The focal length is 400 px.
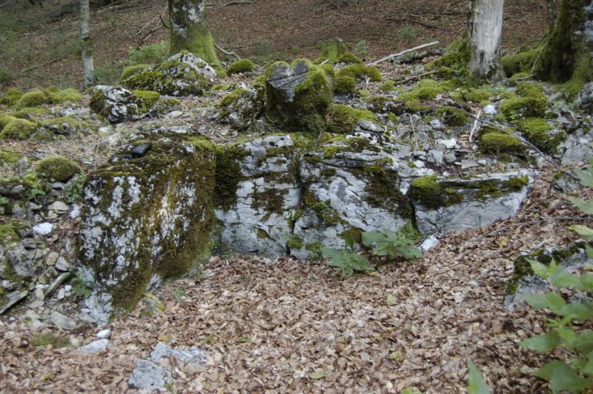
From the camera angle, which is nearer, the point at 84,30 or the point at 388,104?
the point at 388,104

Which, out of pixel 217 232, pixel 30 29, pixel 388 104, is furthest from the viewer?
pixel 30 29

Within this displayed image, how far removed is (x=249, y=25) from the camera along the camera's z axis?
65.8 feet

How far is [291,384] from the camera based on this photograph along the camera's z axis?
11.7 ft

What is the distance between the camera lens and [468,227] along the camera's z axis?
18.0 ft

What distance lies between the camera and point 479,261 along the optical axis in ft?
15.3

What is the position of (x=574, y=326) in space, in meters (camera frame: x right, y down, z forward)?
(2.12, 0.99, 3.06)

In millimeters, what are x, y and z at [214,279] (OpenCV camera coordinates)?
(-1096, 1106, 5371)

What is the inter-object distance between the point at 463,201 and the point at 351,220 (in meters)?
1.55

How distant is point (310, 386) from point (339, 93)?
551 cm

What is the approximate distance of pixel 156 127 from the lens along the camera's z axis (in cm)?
656

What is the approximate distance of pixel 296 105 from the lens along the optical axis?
6312 mm

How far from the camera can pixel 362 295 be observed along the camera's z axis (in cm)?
478

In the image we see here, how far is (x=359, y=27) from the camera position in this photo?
17.7 meters

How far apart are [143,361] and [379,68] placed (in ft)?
30.6

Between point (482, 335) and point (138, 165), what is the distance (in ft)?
13.5

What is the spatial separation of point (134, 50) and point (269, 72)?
28.2ft

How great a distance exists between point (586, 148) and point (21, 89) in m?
17.6

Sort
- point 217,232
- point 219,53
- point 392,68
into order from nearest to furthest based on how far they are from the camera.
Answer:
point 217,232 < point 392,68 < point 219,53

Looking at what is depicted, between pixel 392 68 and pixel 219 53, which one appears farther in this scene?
pixel 219 53

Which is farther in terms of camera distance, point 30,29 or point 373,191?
point 30,29

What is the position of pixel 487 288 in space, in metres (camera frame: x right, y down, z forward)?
(1.96, 0.94, 4.12)

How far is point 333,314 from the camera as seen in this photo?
4.48 m
